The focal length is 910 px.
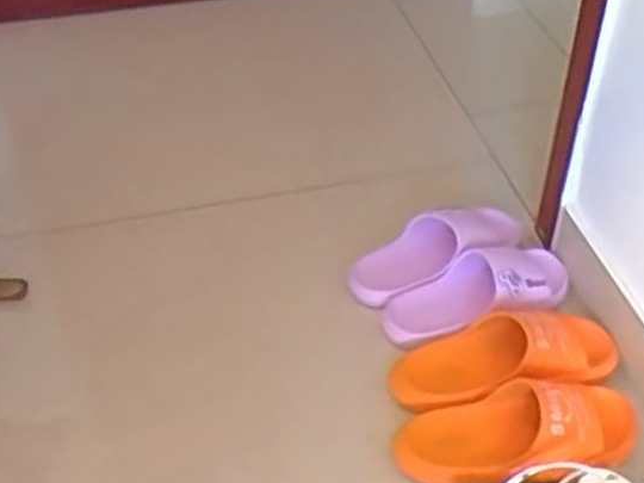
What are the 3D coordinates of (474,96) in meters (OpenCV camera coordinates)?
(0.299, -0.288, 1.857)

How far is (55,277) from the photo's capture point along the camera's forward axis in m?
1.224

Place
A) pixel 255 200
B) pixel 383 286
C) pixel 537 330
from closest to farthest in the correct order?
pixel 537 330
pixel 383 286
pixel 255 200

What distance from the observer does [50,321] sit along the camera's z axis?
117.0 cm

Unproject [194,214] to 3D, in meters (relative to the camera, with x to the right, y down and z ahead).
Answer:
(-0.188, -0.040, 1.332)

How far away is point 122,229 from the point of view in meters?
1.300

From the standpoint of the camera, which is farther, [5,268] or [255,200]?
[255,200]

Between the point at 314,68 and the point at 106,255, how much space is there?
55.2 centimetres

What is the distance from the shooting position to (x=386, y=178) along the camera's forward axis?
4.576ft

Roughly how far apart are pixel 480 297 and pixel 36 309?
0.576 meters

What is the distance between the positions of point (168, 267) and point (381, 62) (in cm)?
58.1

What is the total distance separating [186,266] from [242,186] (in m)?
0.197

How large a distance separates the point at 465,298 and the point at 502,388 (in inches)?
5.84

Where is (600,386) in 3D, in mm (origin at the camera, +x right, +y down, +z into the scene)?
(308, 163, 1039)

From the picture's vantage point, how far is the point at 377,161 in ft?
4.683

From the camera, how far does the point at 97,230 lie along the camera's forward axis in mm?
1292

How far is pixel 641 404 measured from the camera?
103.7 centimetres

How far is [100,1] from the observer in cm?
185.7

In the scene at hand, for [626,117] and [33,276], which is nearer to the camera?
[626,117]

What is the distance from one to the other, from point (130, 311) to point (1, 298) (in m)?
0.180

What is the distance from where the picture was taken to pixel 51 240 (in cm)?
127.7

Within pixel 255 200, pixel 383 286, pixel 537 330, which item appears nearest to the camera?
pixel 537 330
